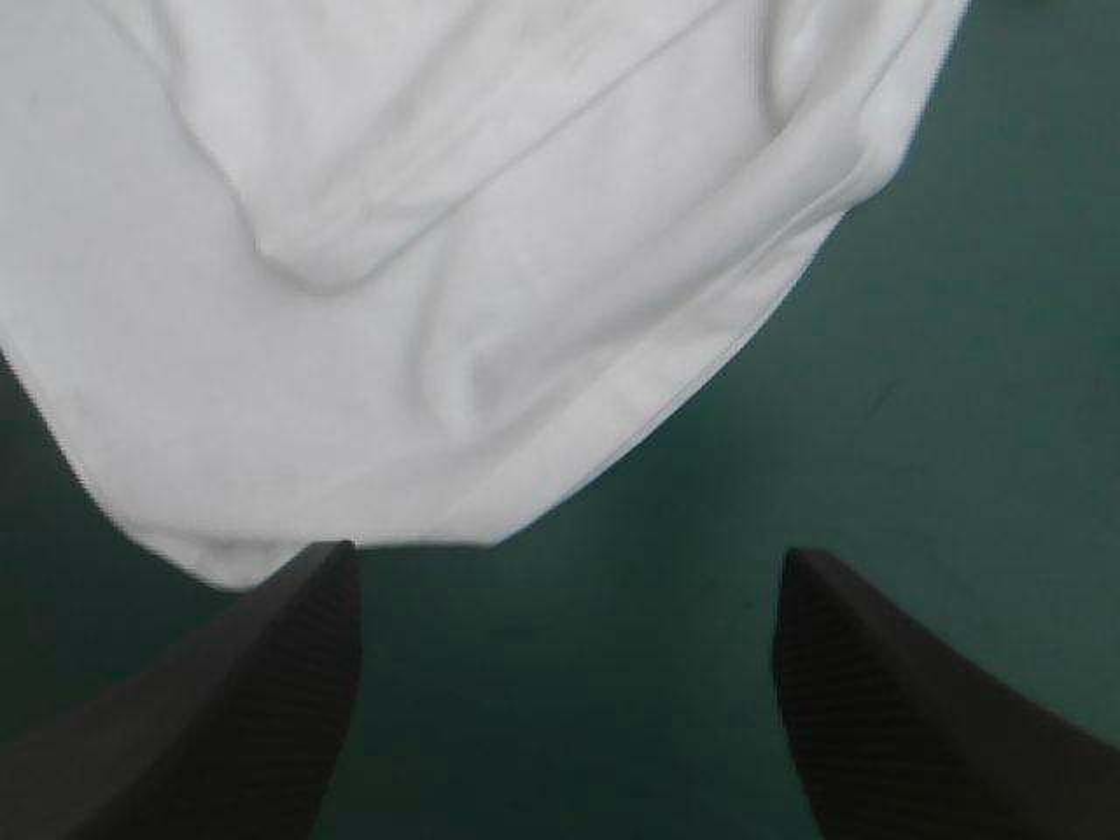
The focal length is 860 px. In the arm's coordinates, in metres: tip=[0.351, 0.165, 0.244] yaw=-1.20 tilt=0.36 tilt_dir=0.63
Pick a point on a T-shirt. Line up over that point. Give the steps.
T-shirt: at (492, 230)
Going straight down, the gripper lands at: (608, 474)
Gap right in the picture ≈ -0.038 m
Gap up in the picture ≈ 0.078 m
Picture right, in the arm's axes = (cos(yaw), sin(yaw)) = (cos(-1.20), sin(-1.20)) = (0.362, -0.932)
Picture up, in the arm's axes = (-sin(yaw), cos(yaw)) = (0.932, 0.362)
Move = gap right × picture right + gap up × picture up = -0.038 × (0.362, -0.932) + 0.078 × (0.932, 0.362) = (0.059, 0.064) m
Goal = tip + move = (0.351, 0.165) + (0.059, 0.064) = (0.410, 0.229) m
Distance to move = √(0.059² + 0.064²) = 0.087 m
Lined up to begin with (within 0.02 m)? 0.087 ≥ 0.02, so no
